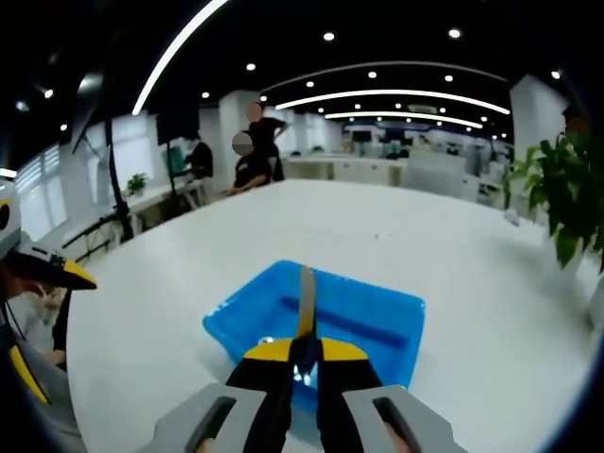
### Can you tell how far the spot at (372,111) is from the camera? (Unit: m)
Roughly 4.239m.

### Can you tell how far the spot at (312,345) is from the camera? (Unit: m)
Roughly 0.092m.

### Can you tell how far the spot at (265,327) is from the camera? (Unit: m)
Roughly 0.205m.

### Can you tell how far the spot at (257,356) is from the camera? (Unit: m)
Roughly 0.076m.

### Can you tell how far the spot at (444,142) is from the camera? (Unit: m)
Roughly 4.004m.

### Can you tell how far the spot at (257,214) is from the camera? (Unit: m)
Roughly 0.568m.

